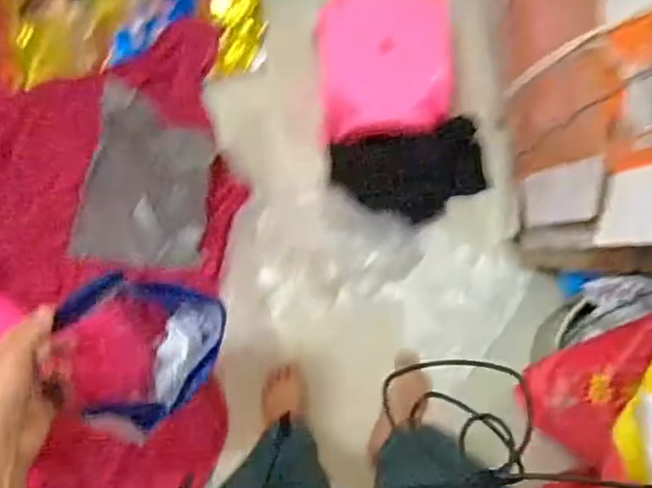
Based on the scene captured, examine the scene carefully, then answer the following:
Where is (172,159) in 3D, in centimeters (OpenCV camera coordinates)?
(-29.2, -15.9, 120.2)

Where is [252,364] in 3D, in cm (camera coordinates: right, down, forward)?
(-14.7, 23.9, 125.2)

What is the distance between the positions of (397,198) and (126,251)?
526 mm

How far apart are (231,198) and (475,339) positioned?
21.83 inches

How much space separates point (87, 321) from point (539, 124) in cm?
76.8

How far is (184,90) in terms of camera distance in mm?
1246

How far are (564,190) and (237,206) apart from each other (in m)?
0.59

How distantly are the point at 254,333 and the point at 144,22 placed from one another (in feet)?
2.23

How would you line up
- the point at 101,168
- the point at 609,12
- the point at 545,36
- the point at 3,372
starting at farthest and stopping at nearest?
the point at 101,168 > the point at 545,36 > the point at 609,12 > the point at 3,372

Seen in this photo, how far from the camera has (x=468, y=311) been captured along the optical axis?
1.26 meters

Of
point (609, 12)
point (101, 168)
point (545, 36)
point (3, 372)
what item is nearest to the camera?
point (3, 372)

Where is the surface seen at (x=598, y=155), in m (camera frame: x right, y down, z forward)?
(0.379, -0.123, 0.904)

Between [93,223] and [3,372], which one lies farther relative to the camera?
[93,223]

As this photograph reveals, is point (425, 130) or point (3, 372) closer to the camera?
point (3, 372)

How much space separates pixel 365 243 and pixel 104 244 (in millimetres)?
501

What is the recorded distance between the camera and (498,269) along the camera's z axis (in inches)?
49.14

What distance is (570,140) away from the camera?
0.97m

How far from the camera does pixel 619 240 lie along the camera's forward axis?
0.86 m

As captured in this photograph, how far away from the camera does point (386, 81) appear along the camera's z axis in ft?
3.81

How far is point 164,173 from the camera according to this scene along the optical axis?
3.950 feet

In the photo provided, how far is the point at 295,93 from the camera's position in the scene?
120.1cm

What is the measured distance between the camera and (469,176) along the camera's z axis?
4.051 feet

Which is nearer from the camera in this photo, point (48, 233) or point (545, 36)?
point (545, 36)
